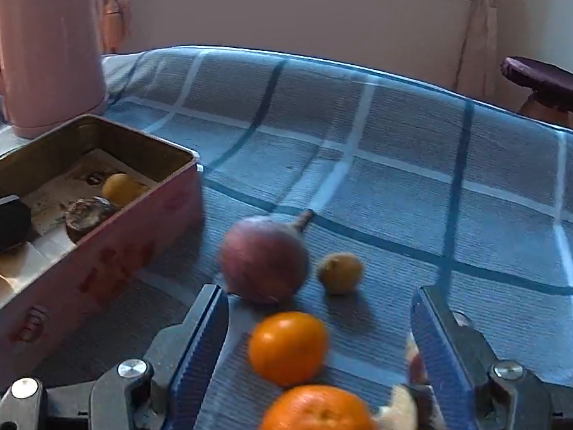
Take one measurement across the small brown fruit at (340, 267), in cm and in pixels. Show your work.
Actual size ≈ 2.6 cm
Endpoints: (340, 252), (340, 296)
Size in the image = 296 - 252 = 44 px
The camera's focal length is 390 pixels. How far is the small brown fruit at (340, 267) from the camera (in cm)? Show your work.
Depth = focal length · actual size / size in the image = 390 · 2.6 / 44 = 23.0 cm
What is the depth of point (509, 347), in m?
0.20
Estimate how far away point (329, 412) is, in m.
0.13
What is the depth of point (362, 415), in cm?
13.3
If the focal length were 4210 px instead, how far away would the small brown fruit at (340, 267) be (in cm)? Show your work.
Depth = focal length · actual size / size in the image = 4210 · 2.6 / 44 = 248.8 cm
